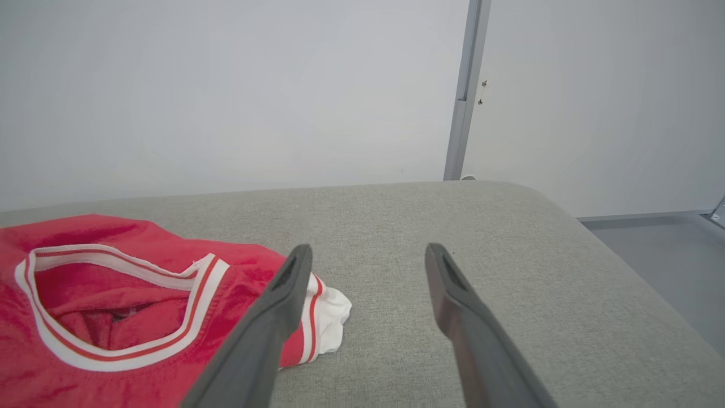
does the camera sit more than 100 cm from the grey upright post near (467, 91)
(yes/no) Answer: No.
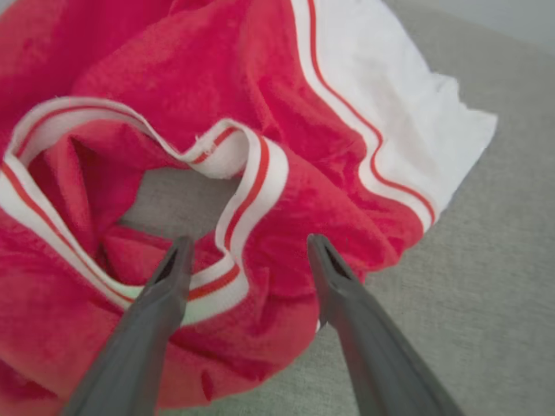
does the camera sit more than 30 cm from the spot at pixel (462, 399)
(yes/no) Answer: No.
